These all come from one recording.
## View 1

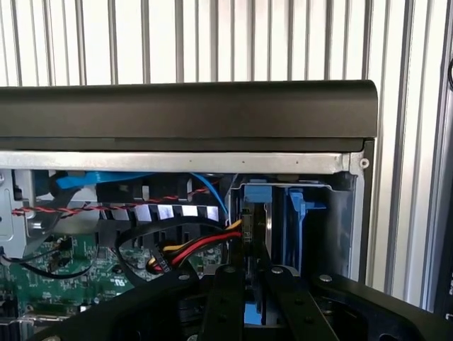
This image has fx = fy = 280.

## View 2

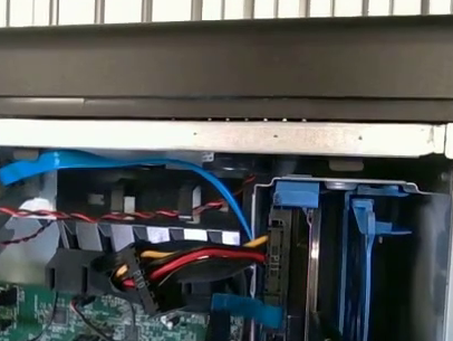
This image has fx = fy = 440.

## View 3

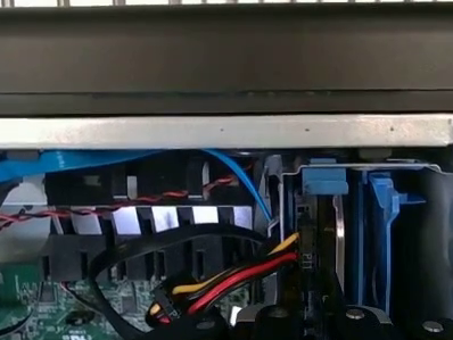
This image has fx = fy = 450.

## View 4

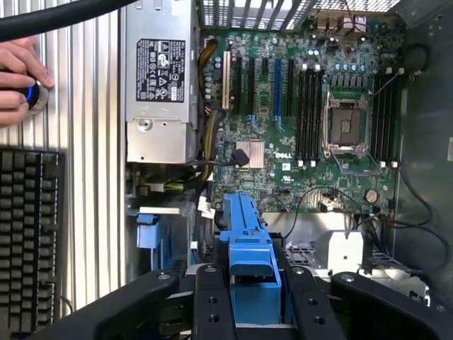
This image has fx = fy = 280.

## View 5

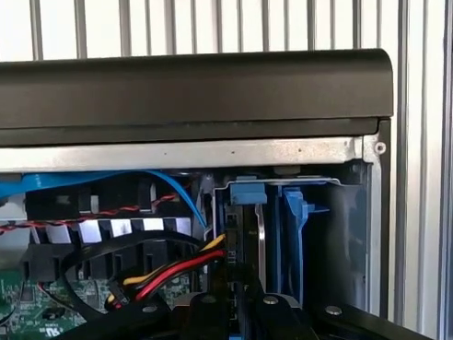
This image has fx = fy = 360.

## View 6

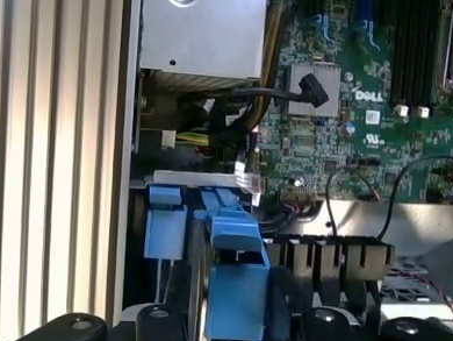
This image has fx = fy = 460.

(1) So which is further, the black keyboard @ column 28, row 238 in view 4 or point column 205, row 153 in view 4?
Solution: black keyboard @ column 28, row 238 in view 4
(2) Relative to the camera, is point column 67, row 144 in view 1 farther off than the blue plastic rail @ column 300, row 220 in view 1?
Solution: No.
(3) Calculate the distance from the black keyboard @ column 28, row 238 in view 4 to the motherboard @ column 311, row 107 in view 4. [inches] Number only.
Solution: 19.5
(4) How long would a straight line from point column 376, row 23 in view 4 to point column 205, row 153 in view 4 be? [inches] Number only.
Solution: 13.6
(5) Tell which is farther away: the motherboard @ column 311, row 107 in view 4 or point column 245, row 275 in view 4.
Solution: motherboard @ column 311, row 107 in view 4
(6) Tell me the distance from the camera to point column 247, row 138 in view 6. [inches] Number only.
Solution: 13.4
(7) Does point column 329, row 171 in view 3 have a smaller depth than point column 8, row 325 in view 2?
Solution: Yes.
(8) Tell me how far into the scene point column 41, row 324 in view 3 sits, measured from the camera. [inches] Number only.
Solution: 13.4
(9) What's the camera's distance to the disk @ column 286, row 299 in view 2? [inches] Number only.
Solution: 6.6
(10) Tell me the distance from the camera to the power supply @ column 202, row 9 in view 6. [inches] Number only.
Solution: 8.9
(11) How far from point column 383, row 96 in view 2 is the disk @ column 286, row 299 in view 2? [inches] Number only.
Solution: 3.2
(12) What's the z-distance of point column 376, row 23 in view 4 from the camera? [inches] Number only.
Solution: 17.2
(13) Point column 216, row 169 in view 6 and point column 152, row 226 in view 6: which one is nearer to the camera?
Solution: point column 152, row 226 in view 6
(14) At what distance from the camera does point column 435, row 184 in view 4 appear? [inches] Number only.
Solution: 15.0
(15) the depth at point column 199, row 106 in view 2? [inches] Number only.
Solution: 6.2
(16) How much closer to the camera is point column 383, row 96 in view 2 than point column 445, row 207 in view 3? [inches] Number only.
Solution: 1.6
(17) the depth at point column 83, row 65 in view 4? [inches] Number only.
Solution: 17.9
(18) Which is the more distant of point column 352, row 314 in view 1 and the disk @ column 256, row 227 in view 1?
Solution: disk @ column 256, row 227 in view 1
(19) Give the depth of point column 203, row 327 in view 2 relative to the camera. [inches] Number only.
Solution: 12.2
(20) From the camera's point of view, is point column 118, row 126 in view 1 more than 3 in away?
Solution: Yes.
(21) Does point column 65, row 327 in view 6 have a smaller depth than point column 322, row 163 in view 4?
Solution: Yes.
